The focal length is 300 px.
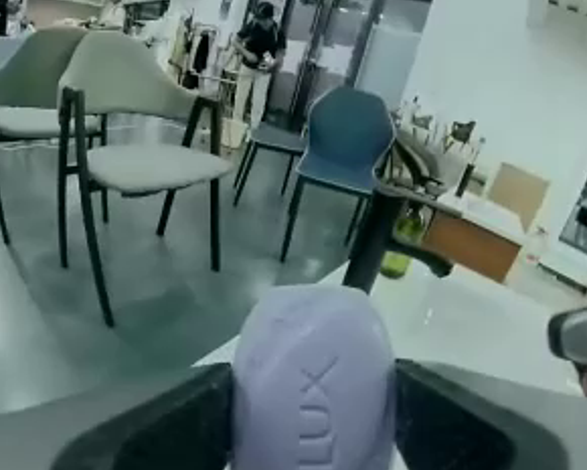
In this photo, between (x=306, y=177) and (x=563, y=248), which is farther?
(x=563, y=248)

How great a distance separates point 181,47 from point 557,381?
568.1 centimetres

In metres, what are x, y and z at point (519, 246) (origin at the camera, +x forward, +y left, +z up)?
(1.067, -0.917, -0.055)

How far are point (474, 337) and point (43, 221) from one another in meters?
1.56

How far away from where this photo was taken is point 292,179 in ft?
7.99

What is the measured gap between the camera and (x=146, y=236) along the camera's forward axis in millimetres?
1278

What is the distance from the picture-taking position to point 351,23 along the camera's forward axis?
3753 mm

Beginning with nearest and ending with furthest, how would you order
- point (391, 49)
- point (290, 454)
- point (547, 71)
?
point (290, 454)
point (547, 71)
point (391, 49)

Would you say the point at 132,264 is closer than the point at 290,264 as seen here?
Yes

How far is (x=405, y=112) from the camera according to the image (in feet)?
10.24

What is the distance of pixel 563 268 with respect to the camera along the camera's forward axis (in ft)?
8.99

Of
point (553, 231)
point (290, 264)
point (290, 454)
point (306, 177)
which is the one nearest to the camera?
point (290, 454)

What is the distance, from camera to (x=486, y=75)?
2784 mm

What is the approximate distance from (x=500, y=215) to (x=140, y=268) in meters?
1.64

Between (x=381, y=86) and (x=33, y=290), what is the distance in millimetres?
4261

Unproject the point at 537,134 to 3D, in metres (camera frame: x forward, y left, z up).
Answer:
(2.677, -2.670, 1.082)

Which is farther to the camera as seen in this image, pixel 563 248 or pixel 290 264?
pixel 563 248

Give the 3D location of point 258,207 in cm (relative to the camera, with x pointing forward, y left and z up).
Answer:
(184.9, 21.6, 16.5)

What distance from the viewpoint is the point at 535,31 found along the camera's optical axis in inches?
92.27

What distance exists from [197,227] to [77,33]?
948mm

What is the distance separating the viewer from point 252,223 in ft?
5.38

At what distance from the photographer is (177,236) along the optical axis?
1.34m

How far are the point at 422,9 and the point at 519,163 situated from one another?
236.6 cm
